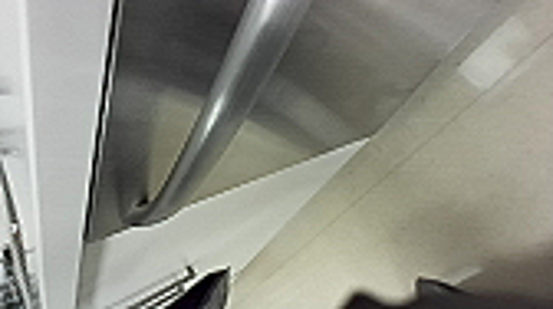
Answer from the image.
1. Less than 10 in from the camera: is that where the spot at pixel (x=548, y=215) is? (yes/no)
No
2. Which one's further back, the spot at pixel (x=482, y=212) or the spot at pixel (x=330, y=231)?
It would be the spot at pixel (x=330, y=231).
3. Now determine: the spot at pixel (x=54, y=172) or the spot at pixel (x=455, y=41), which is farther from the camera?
The spot at pixel (x=455, y=41) sits farther back.
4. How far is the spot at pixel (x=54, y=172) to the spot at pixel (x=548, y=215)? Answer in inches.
My estimate is 37 in.
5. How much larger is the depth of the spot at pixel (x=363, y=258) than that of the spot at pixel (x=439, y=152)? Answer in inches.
Looks like 9 in.
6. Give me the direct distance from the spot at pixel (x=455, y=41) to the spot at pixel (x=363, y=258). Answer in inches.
~29 in
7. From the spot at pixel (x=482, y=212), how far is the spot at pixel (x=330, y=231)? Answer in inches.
Close to 20 in.
